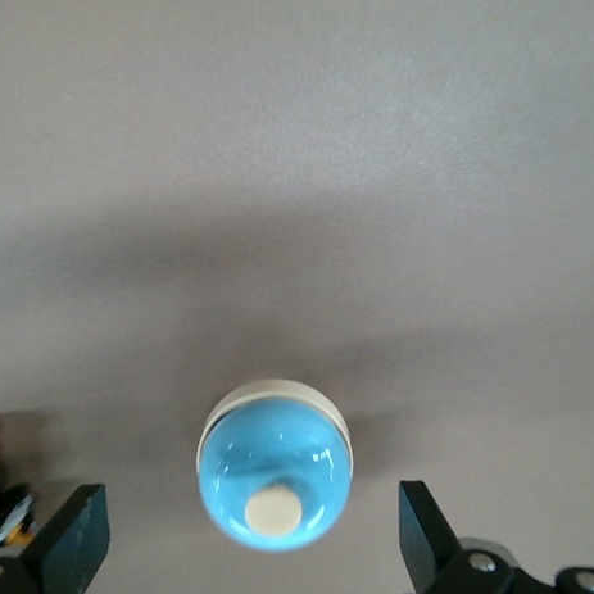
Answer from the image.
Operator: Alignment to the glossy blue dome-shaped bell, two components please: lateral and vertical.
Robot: Move 0.7 cm to the right and 0.6 cm up to align with the glossy blue dome-shaped bell.
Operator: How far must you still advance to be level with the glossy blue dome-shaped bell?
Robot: 1.1 cm along the approach axis.
